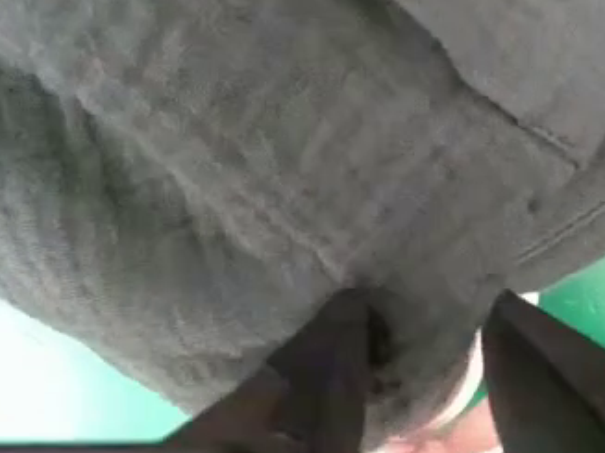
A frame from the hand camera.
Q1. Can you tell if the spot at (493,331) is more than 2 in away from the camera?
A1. yes

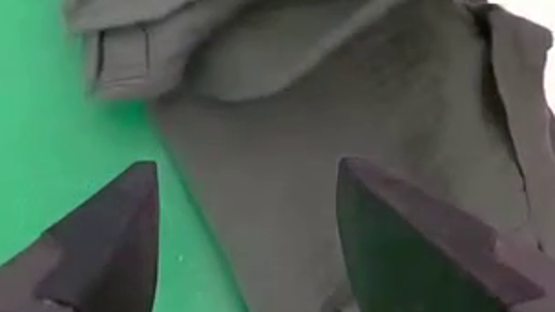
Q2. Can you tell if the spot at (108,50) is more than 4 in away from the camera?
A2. yes

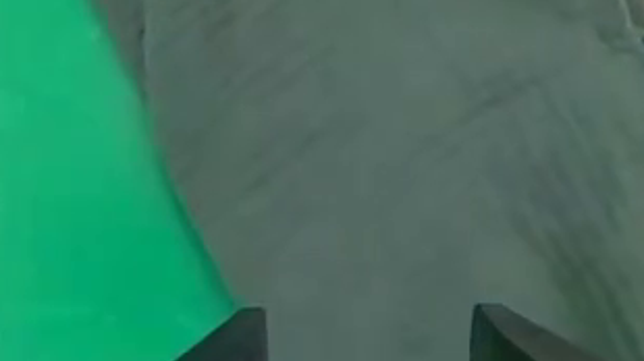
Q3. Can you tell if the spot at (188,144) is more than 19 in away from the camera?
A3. no

